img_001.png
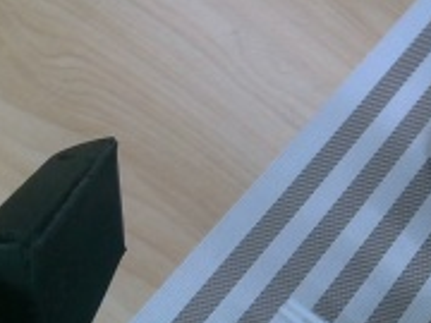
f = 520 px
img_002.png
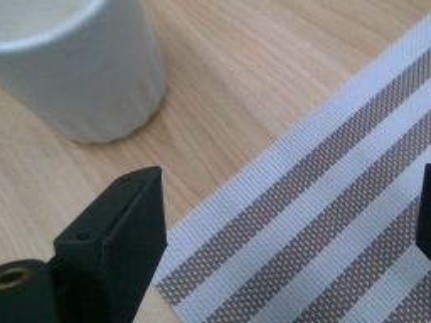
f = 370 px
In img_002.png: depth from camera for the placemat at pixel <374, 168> 15.4 centimeters
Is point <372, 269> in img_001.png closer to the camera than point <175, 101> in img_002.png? no
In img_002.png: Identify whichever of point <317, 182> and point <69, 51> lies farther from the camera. point <317, 182>
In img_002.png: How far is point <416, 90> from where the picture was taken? 16.6 centimeters
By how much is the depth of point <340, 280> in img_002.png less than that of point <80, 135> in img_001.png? 13.6 centimeters
